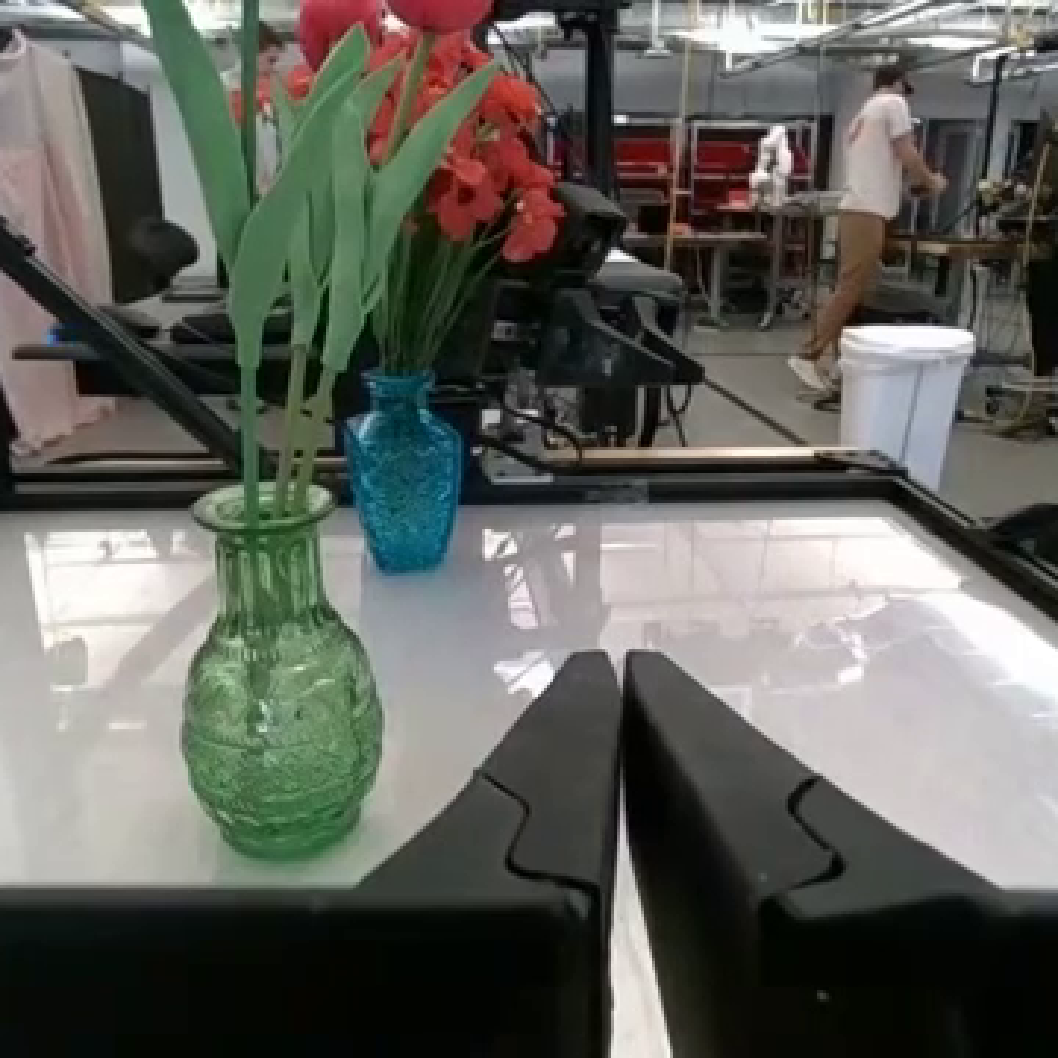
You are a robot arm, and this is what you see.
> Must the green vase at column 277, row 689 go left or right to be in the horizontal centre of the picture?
right
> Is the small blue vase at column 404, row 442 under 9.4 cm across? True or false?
True
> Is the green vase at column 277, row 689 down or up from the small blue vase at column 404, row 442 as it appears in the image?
down
